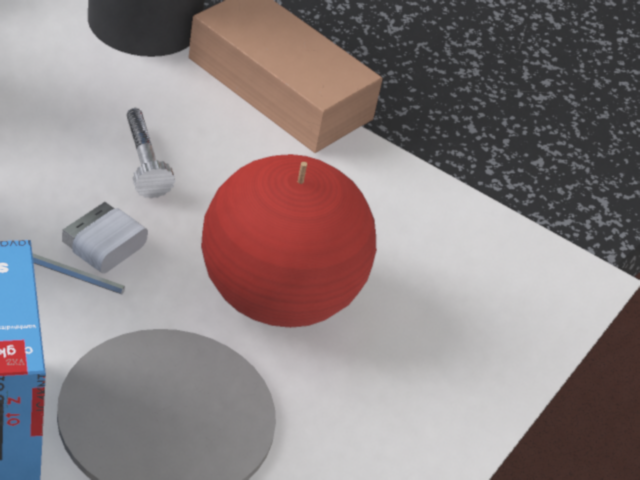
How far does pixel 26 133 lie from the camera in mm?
774

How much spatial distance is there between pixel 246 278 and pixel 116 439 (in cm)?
8.5

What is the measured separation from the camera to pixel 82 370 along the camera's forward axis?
0.671 m

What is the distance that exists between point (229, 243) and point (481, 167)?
0.613ft

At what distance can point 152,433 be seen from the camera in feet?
2.145

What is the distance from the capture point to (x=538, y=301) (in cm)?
74.6

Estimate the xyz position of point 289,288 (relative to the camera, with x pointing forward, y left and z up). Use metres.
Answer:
(0.668, 0.013, -0.020)

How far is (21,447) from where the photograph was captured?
1.995ft

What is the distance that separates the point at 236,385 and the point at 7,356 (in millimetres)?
125

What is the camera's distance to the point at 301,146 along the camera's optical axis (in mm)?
798

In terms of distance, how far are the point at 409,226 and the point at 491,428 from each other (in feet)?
0.402

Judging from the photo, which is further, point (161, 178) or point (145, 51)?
point (145, 51)

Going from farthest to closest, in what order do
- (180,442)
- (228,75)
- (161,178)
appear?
(228,75)
(161,178)
(180,442)

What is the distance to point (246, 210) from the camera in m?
0.669

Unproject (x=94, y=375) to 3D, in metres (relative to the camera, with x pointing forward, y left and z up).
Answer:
(0.670, 0.094, -0.056)

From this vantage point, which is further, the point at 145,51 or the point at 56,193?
the point at 145,51

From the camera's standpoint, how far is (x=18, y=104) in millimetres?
788
